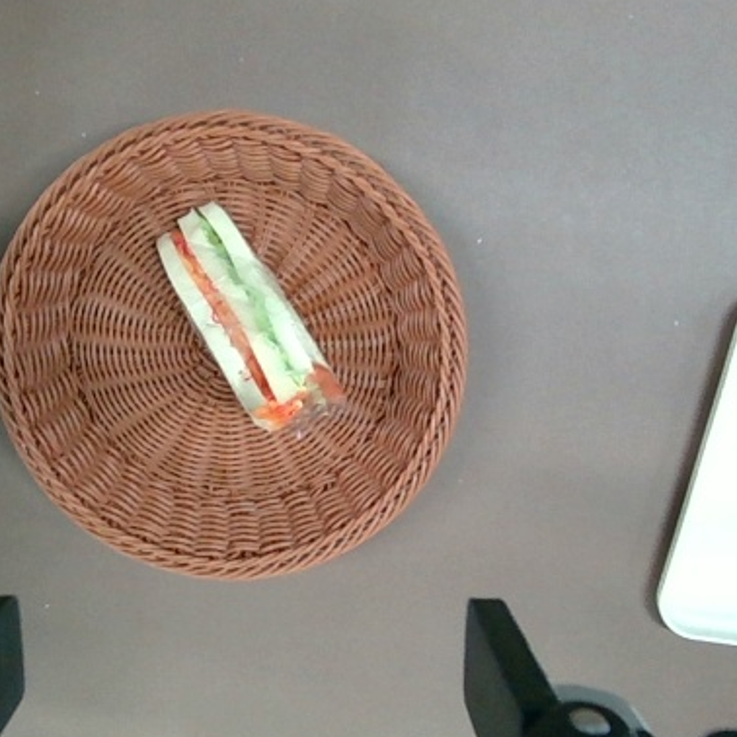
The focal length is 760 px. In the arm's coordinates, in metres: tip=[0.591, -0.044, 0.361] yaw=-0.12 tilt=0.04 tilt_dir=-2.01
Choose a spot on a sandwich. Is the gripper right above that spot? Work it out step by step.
Sandwich: at (248, 320)
Going straight down, the gripper lands at: (285, 373)
Gap right in the picture ~ -0.020 m
Gap up in the picture ~ 0.026 m
Picture right, in the arm's axes = (cos(yaw), sin(yaw)) = (cos(-0.12), sin(-0.12)) = (0.993, -0.120)
Picture up, in the arm's axes = (-sin(yaw), cos(yaw)) = (0.120, 0.993)
Move = gap right * picture right + gap up * picture up = -0.020 * (0.993, -0.120) + 0.026 * (0.120, 0.993) = (-0.017, 0.028) m
Goal = tip + move = (0.591, -0.044) + (-0.017, 0.028) = (0.574, -0.016) m
Distance to move = sqrt((-0.017)**2 + 0.028**2) = 0.033 m
Lined up (within 0.02 m)? 0.033 >= 0.02, so no
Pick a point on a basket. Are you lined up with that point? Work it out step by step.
Basket: at (49, 416)
Going straight down, the gripper lands at: (285, 373)
Gap right in the picture ~ -0.159 m
Gap up in the picture ~ -0.046 m
Picture right, in the arm's axes = (cos(yaw), sin(yaw)) = (cos(-0.12), sin(-0.12)) = (0.993, -0.120)
Picture up, in the arm's axes = (-sin(yaw), cos(yaw)) = (0.120, 0.993)
Move = gap right * picture right + gap up * picture up = -0.159 * (0.993, -0.120) + (-0.046) * (0.120, 0.993) = (-0.163, -0.027) m
Goal = tip + move = (0.591, -0.044) + (-0.163, -0.027) = (0.428, -0.071) m
Distance to move = sqrt((-0.163)**2 + (-0.027)**2) = 0.165 m
Lined up (within 0.02 m)? 0.165 >= 0.02, so no
